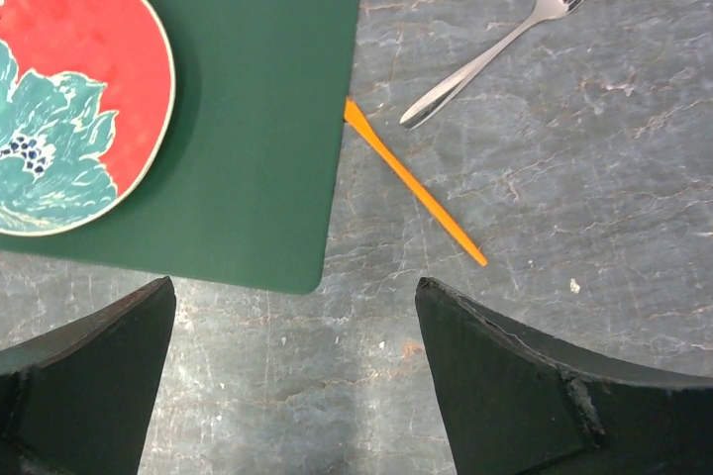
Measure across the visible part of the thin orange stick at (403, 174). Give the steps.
True size ≈ 15.2 cm
Endpoints: (345, 106), (478, 263)
Size in pixels = √((478 - 345)² + (263 - 106)²) = 206 px
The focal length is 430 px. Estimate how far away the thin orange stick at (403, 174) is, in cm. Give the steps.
Depth = focal length · true size / size in pixels = 430 · 15.2 / 206 = 31.7 cm
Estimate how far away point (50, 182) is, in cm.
32.8
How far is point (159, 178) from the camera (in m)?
0.334
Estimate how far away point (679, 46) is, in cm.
31.0
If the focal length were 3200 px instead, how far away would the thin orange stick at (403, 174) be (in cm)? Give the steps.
Depth = focal length · true size / size in pixels = 3200 · 15.2 / 206 = 236.1 cm
